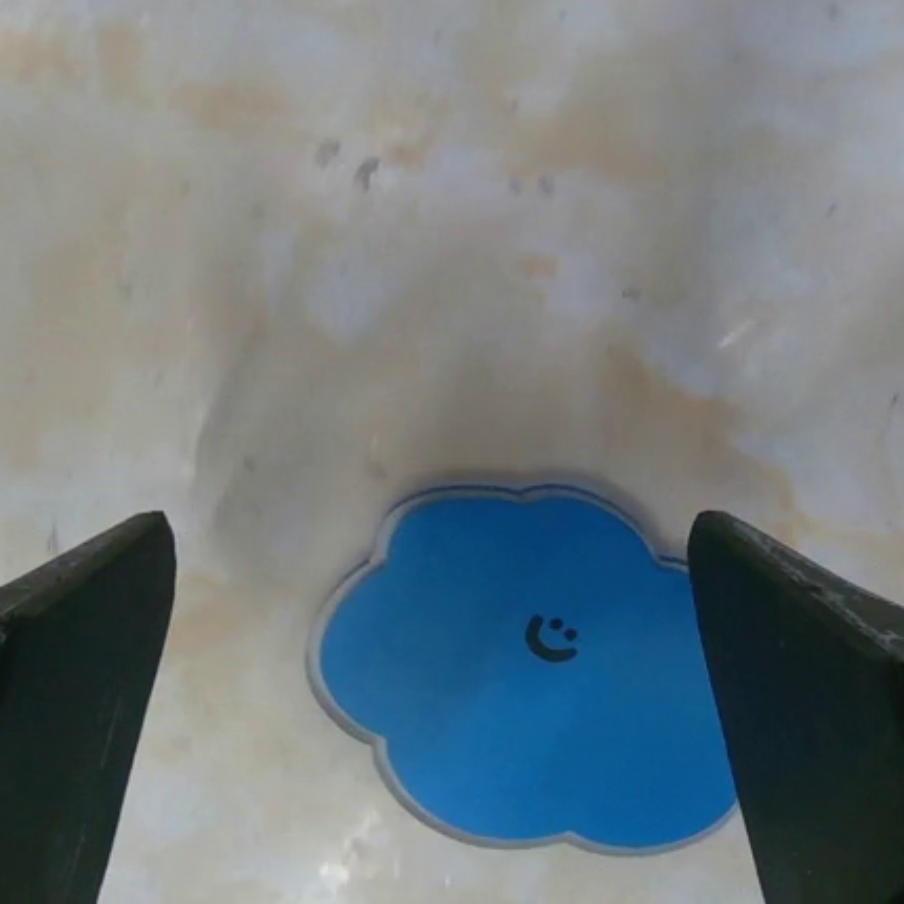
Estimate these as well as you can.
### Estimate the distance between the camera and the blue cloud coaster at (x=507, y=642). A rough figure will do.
7 in.

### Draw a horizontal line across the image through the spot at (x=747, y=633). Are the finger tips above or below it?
Above.

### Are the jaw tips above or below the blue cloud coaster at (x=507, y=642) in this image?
Above.

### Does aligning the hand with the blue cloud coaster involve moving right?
Yes.

